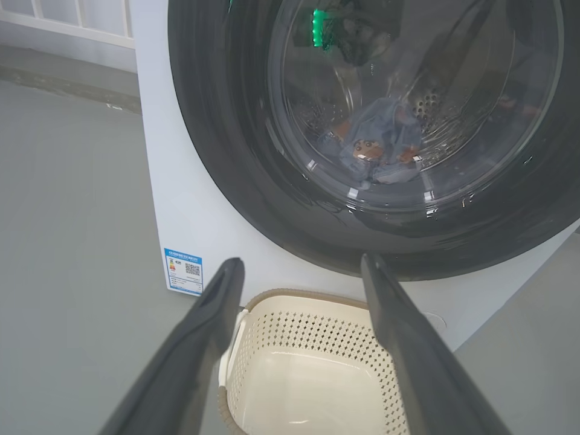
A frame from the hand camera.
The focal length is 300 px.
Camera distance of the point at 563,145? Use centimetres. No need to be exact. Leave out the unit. 25
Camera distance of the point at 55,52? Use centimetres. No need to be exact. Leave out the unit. 101
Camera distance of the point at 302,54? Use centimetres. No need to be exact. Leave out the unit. 30
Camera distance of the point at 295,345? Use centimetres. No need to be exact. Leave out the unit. 51
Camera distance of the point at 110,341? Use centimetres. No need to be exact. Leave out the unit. 48
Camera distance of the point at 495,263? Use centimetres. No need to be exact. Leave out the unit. 33
